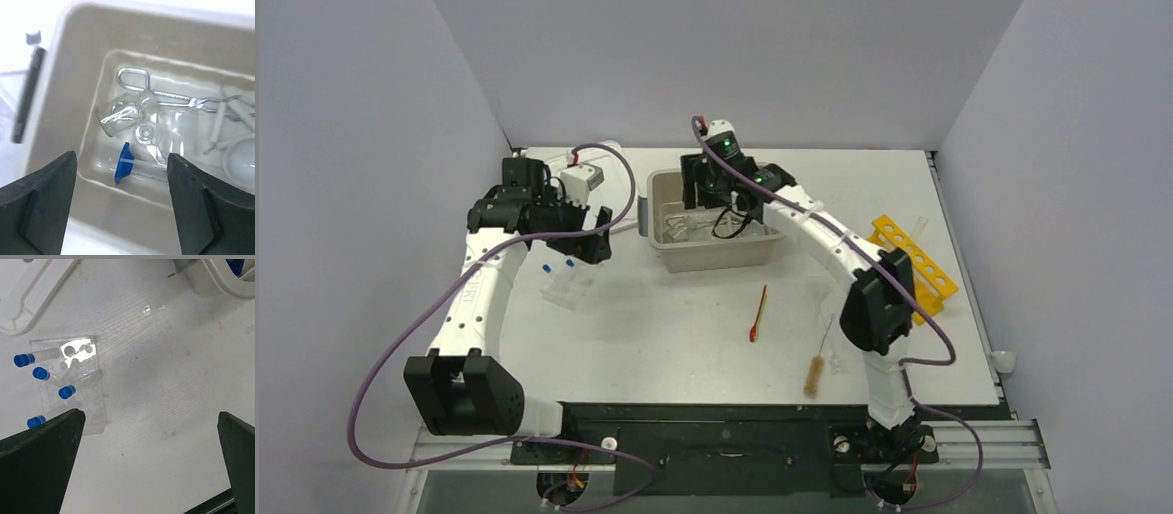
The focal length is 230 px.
To center on the white lid at pixel 2,291, the arm must translate left.
Only counting the approach direction, the white lid at pixel 2,291 is forward of the fingertip plane by 0.204 m.
